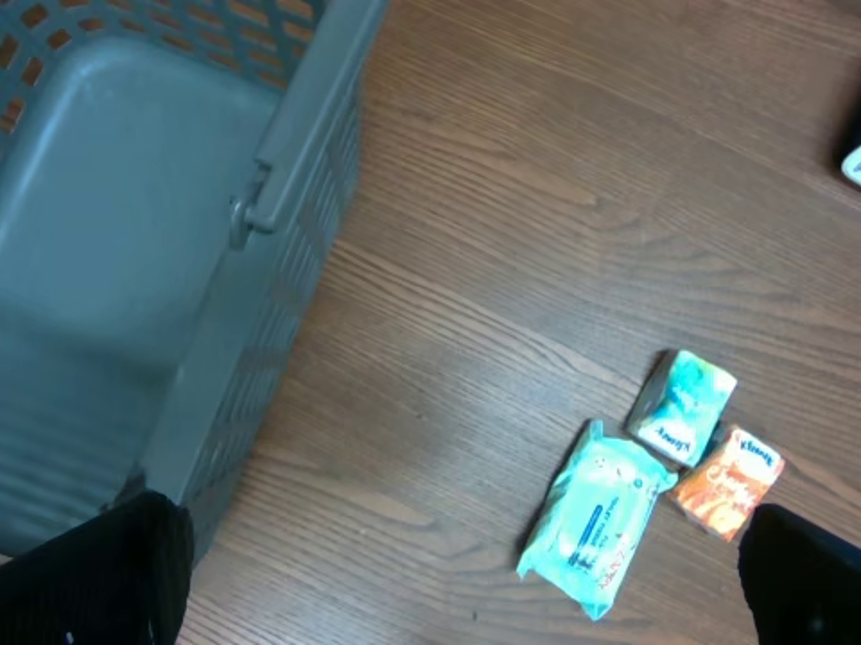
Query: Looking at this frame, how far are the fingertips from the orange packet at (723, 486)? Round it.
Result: 39cm
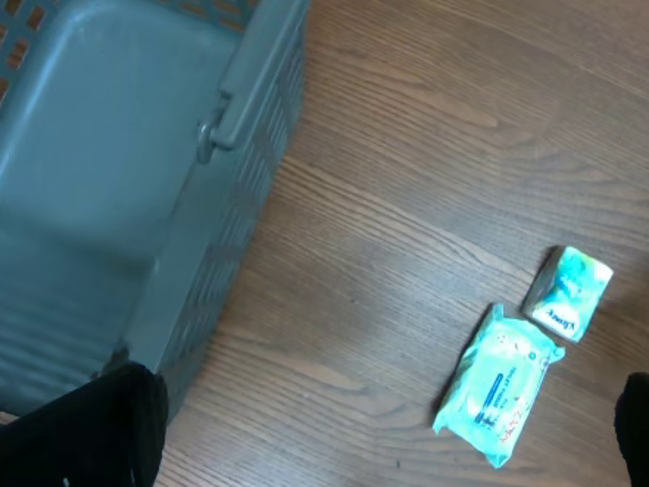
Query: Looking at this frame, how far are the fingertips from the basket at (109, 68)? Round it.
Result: 45cm
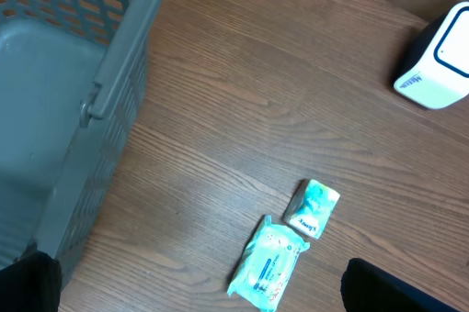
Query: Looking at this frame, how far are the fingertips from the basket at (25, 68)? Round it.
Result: 45cm
